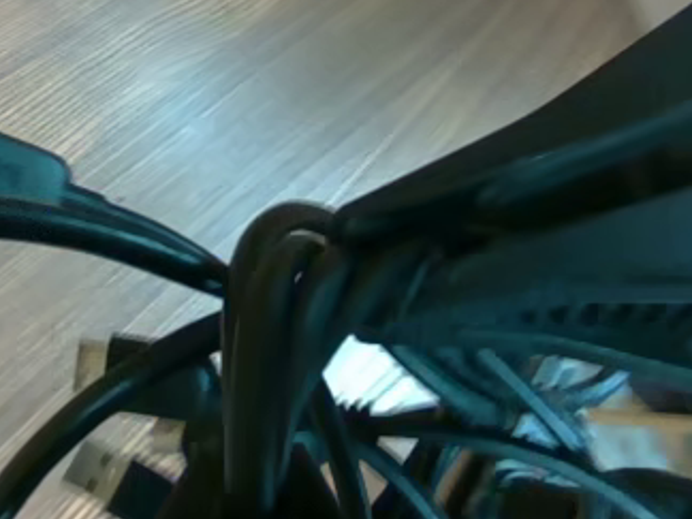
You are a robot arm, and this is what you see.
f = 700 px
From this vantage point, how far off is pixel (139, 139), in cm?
36.0 centimetres.
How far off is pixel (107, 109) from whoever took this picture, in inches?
Somewhere near 13.7 inches.
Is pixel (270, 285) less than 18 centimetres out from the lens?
Yes
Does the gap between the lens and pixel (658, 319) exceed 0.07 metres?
Yes
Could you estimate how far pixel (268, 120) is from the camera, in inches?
It's roughly 16.5 inches from the lens.
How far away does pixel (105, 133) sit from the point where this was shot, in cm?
I'd estimate 34.6 centimetres.
